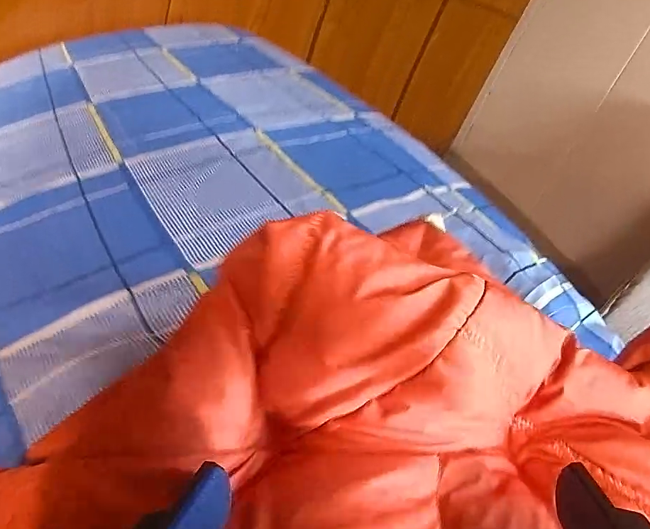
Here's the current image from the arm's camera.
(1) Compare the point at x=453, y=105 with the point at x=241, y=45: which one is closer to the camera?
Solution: the point at x=241, y=45
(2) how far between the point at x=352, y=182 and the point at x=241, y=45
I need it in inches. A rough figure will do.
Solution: 17 inches
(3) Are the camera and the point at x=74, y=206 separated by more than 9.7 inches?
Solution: yes
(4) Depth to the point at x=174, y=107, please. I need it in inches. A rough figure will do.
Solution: 20 inches
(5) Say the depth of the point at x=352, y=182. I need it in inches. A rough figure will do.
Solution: 19 inches
